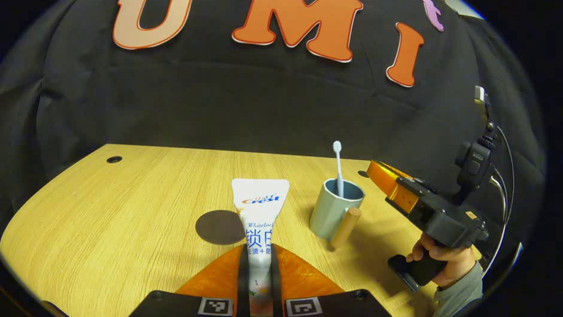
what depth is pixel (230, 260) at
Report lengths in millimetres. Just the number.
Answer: 113
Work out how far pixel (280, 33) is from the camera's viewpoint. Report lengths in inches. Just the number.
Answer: 18.8
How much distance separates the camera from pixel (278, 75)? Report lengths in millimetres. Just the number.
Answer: 570
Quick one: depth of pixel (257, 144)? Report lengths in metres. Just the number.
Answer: 0.712
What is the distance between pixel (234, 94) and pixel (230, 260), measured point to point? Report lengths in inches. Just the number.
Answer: 22.7
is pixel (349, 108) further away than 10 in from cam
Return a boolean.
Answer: true
